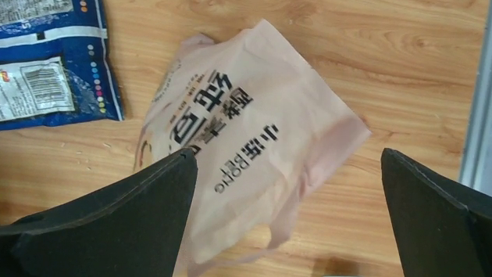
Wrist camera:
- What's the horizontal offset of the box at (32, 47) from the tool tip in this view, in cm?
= left 26.9
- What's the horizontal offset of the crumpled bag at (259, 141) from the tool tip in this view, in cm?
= left 1.7
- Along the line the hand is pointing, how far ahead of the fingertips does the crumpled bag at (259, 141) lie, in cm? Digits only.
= 6.9
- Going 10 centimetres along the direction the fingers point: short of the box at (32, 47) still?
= Yes
